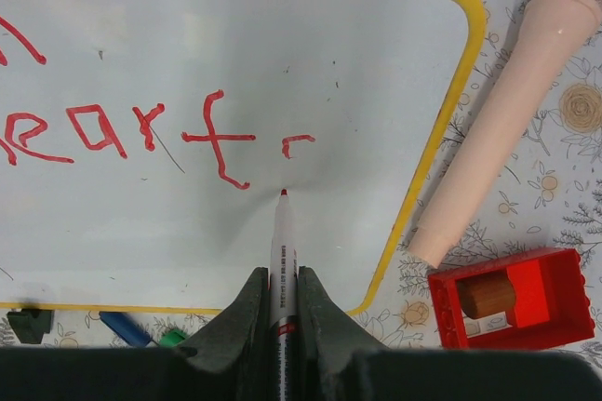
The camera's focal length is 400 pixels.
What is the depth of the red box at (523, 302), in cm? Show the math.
Physical size ≈ 10.3 cm
Edge pixels: (437, 322), (584, 289)
Size in the image = √((584 - 437)² + (322 - 289)²) = 151 px
Distance from the camera = focal length × physical size / size in the image = 400 × 10.3 / 151 = 27.3 cm
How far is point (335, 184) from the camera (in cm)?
19.2
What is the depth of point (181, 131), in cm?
16.9
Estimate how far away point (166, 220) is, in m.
0.209
